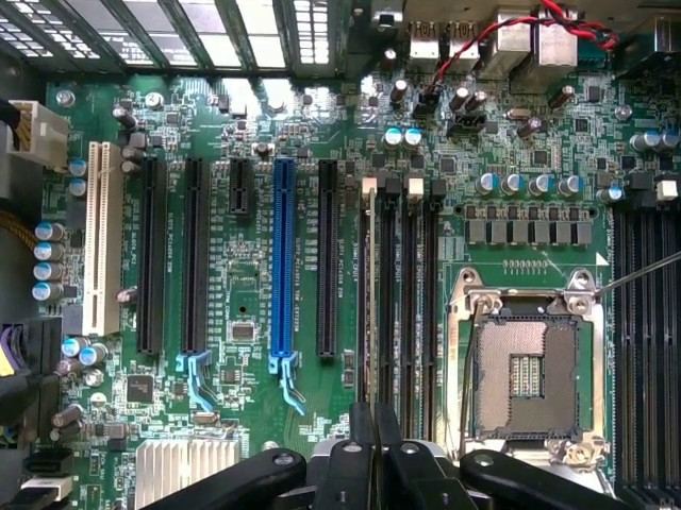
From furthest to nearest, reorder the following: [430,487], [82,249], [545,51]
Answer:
[82,249]
[545,51]
[430,487]

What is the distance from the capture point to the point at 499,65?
0.629ft

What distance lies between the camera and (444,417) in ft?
0.653

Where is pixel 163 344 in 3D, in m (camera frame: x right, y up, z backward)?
(-0.083, -0.040, -0.197)

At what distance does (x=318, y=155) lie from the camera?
20.3 cm

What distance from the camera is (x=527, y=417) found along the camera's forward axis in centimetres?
19.9

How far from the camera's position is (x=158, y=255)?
0.196 meters

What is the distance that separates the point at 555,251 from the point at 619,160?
5.6 cm

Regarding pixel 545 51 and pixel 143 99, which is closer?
pixel 545 51

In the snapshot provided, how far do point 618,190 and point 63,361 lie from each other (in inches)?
10.61

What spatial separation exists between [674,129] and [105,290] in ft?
0.932

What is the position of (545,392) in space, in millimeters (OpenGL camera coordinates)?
(99, -64, -200)

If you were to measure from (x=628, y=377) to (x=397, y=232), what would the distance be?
5.24 inches

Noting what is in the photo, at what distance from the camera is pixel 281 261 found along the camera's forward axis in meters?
0.193

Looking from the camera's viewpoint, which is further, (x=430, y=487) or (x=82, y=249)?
(x=82, y=249)

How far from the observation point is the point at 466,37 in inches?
7.50

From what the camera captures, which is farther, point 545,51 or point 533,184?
point 533,184

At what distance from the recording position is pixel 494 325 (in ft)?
0.658

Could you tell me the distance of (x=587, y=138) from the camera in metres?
0.207

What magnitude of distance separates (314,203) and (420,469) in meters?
0.136

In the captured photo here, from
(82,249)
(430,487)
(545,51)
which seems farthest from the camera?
(82,249)

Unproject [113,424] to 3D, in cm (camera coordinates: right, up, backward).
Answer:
(-10.7, -7.8, -19.6)

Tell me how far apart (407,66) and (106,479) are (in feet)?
0.797
